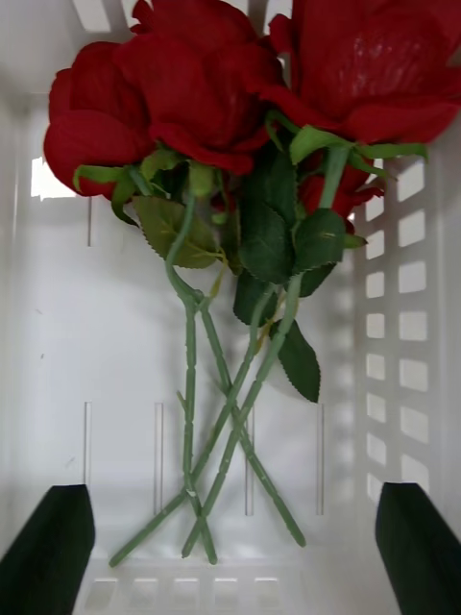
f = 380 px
Measured in 3D, the distance from the red flowers at 206,97 to the spot at pixel 99,357 is 7 in.
The segment joining the spot at pixel 291,41 and the spot at pixel 216,161 has a length of 2 in.
Judging by eye, the spot at pixel 99,357 is 10 in from the camera.
The distance from the camera to the spot at pixel 291,41 is 6 in.
